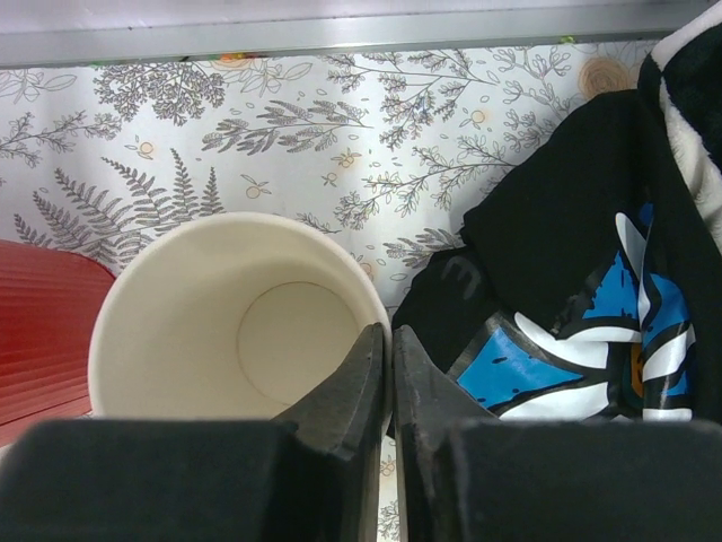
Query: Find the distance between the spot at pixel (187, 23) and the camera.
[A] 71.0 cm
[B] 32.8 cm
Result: B
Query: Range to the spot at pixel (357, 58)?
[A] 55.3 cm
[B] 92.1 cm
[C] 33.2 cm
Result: C
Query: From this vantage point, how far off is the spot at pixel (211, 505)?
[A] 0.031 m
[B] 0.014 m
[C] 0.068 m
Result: A
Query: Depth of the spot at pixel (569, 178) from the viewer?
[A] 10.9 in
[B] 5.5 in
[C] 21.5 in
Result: A
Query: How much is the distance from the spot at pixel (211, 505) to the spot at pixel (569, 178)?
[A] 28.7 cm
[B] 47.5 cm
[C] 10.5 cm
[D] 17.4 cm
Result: A
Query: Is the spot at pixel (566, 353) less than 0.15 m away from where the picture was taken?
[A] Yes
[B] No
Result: B
